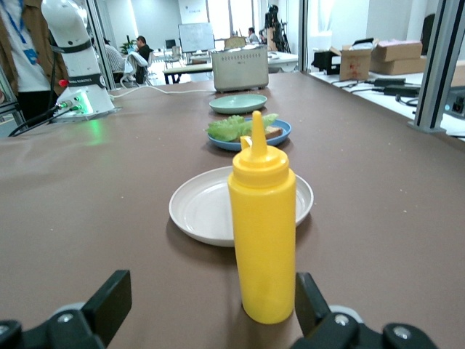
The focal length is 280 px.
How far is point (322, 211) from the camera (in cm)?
38.5
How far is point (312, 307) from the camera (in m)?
0.115
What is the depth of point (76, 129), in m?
0.902
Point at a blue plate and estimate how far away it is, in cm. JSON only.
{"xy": [229, 145], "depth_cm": 59.3}
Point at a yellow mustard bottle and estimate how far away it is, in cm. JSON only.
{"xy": [262, 179], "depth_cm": 17.6}
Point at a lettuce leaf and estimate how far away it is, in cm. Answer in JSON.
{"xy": [227, 130], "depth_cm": 63.9}
